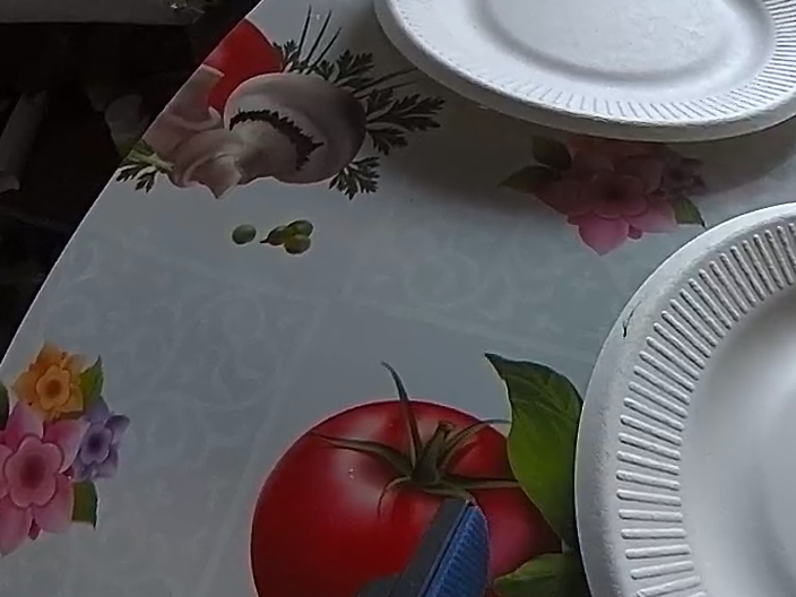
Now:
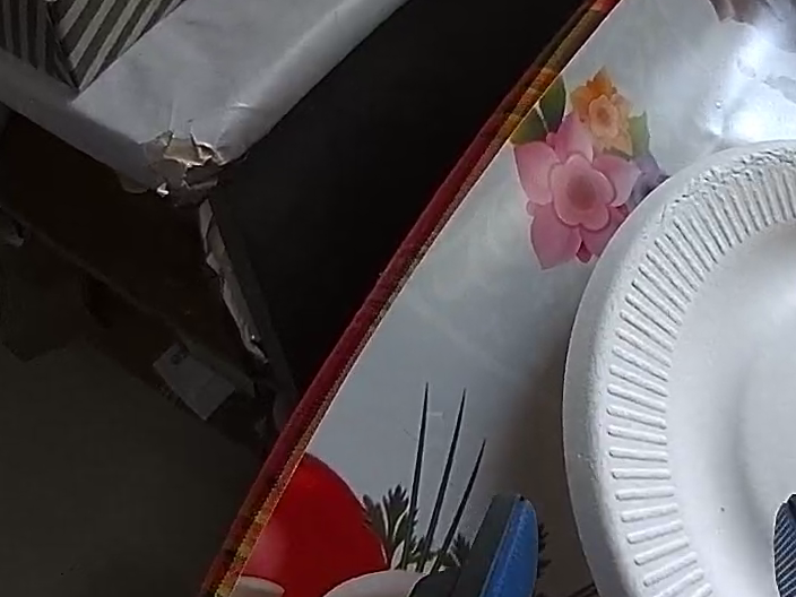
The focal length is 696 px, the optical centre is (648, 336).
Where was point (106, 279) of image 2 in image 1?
hidden
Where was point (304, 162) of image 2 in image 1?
hidden
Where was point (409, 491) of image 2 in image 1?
[299, 42]
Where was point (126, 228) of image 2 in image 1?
hidden
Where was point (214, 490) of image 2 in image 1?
hidden
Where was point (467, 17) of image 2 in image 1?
out of view
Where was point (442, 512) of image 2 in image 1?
[316, 51]
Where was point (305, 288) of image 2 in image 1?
hidden
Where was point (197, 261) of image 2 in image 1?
hidden
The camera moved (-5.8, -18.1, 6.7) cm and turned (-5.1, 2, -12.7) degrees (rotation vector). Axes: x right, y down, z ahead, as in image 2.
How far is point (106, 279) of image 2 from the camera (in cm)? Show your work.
In image 1: hidden, so can't triangulate
Estimated depth ≈ 38.9 cm
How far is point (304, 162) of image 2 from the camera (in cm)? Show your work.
In image 1: hidden, so can't triangulate
Estimated depth ≈ 23.5 cm
